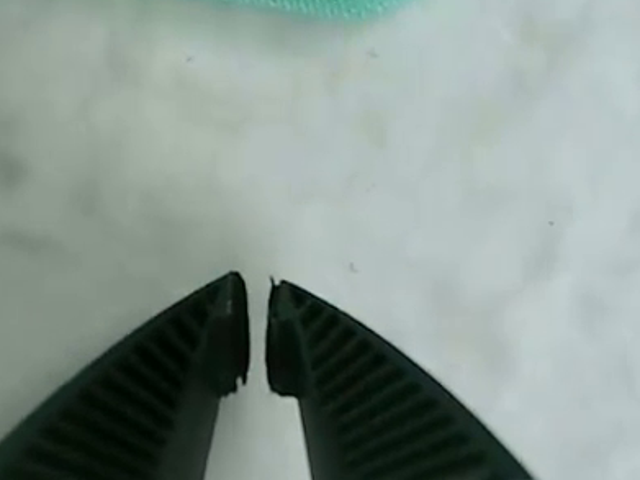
Query: The surface at <190, 108> and the surface at <468, 439>: distance?
Result: about 3.9 in
Query: between the surface at <285, 310> and the surface at <190, 108> which is further from camera
Result: the surface at <190, 108>
Query: What's the additional depth of the surface at <549, 384> compared with the surface at <468, 439>?
Result: about 3.1 in
Query: So how far away from us is the surface at <488, 176> in this picture?
Result: about 6.9 in
